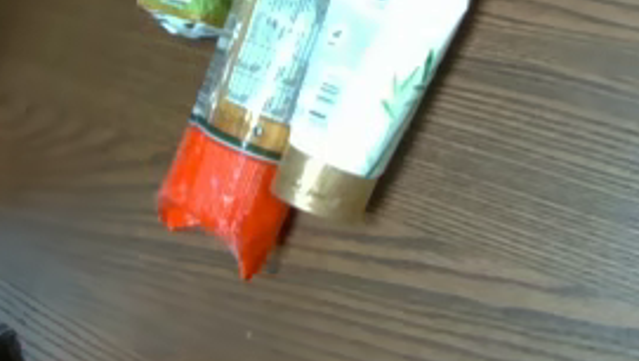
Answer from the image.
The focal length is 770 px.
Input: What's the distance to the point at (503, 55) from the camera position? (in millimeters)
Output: 363 mm
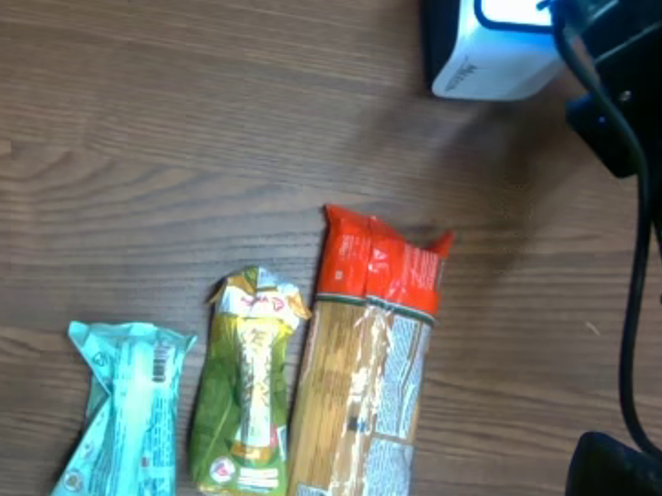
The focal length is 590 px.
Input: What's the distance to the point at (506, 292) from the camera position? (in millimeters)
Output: 465 mm
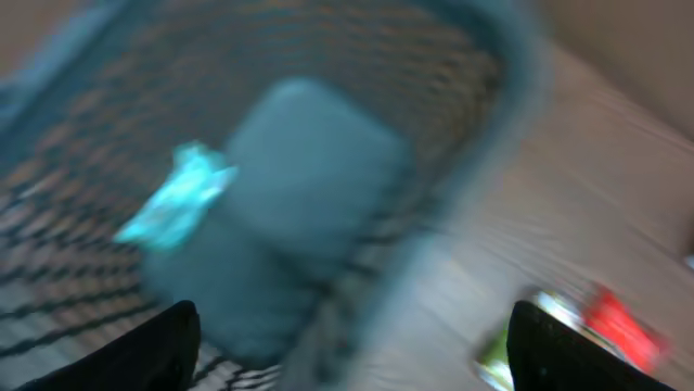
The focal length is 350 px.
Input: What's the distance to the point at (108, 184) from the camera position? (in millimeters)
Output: 354 mm
